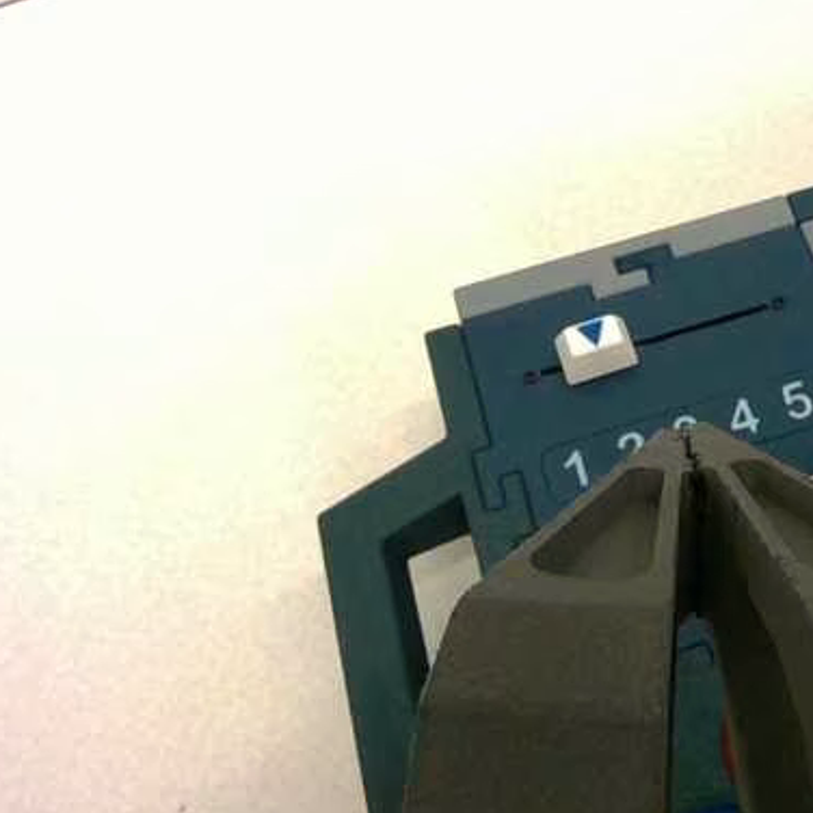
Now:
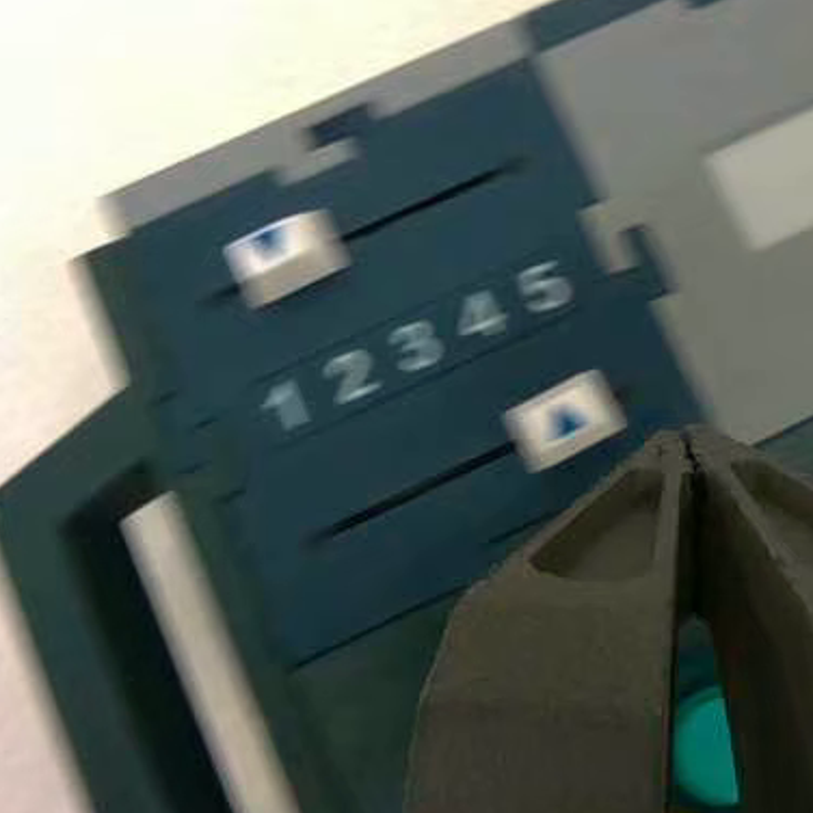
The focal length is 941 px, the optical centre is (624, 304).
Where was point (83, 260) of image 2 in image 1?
[432, 335]
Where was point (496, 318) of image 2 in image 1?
[756, 420]
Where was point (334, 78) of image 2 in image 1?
[589, 245]
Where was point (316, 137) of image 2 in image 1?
[625, 265]
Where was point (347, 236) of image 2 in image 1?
[638, 342]
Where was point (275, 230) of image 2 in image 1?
[584, 327]
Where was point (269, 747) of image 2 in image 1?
hidden
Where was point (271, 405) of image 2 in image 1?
[571, 465]
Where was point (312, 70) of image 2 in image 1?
[572, 236]
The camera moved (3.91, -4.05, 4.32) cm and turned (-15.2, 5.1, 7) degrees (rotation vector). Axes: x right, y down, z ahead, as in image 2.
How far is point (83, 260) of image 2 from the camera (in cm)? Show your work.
Same point in image 1: (432, 335)
Lens distortion: small
Corrected for the turn = (432, 335) rotated by (15.2, -5.1, -7) degrees = (327, 110)
Shift in x = 327 - 83 = 244 px
Pixels from centre = 327 - 624 = -297 px
Depth = (focal length * move right - pixels from centre * move ahead) / shift = (941 * 3.91 - (-297) * 4.32) / 244 = (3679.31 - (-1283.04)) / 244 = 4962.35 / 244 = 20.3 cm
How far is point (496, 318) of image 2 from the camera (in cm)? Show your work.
Same point in image 1: (756, 420)
Lens distortion: small
Corrected for the turn = (756, 420) rotated by (15.2, -5.1, -7) degrees = (669, 158)
Shift in x = 669 - 496 = 173 px
Pixels from centre = 669 - 624 = 45 px
Depth = (focal length * move right - pixels from centre * move ahead) / shift = (941 * 3.91 - 45 * 4.32) / 173 = (3679.31 - 194.4) / 173 = 3484.91 / 173 = 20.1 cm
